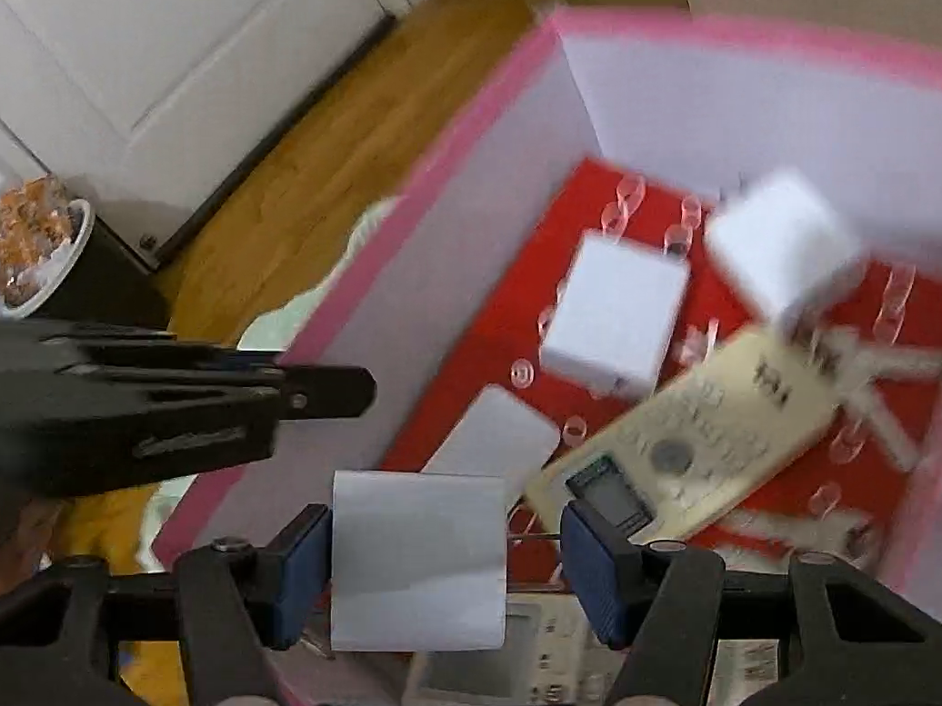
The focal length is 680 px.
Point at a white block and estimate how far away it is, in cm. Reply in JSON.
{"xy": [607, 340], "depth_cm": 25.8}
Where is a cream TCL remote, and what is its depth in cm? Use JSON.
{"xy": [728, 422], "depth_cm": 23.8}
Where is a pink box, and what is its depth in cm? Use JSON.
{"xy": [896, 131], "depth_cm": 20.7}
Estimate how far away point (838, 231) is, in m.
0.234
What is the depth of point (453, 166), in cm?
27.0
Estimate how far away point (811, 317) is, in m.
0.245
